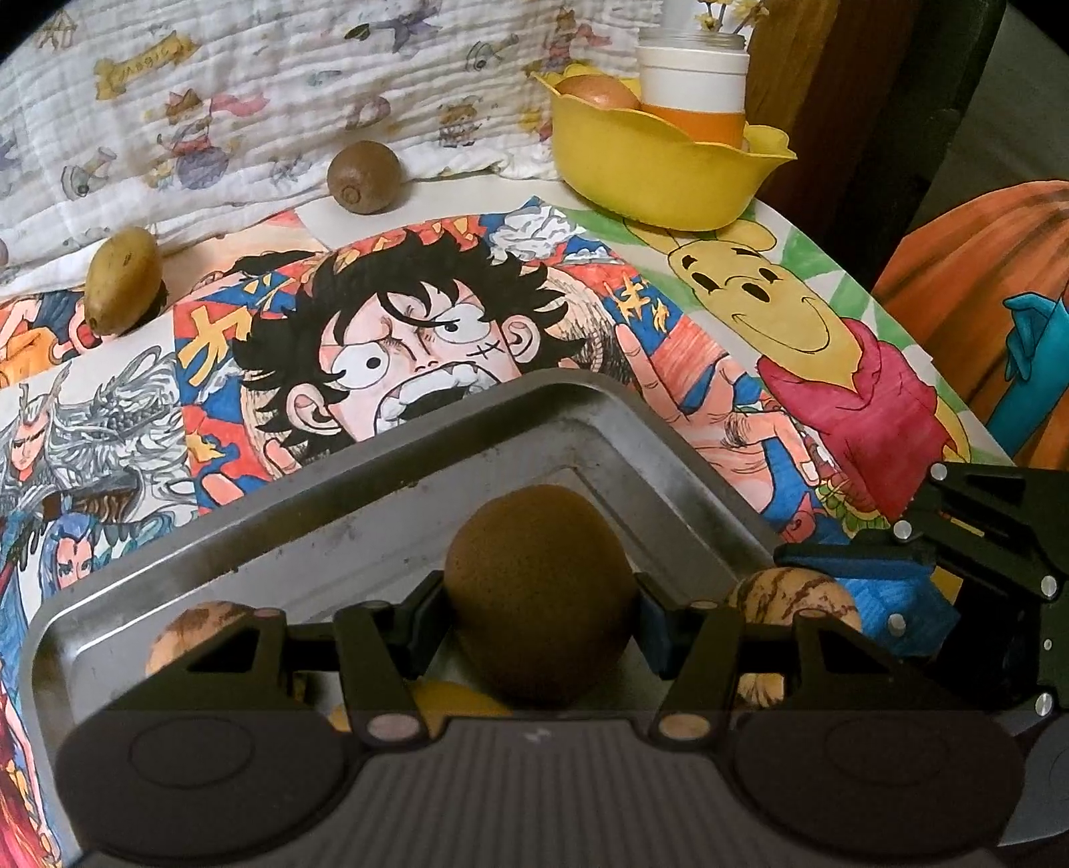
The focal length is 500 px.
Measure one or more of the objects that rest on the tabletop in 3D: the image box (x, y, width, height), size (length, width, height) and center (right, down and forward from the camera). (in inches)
- brown kiwi: [444, 485, 194, 221], [2.4, 2.0, 1.9], [0.0, 2.1, 5.7] in

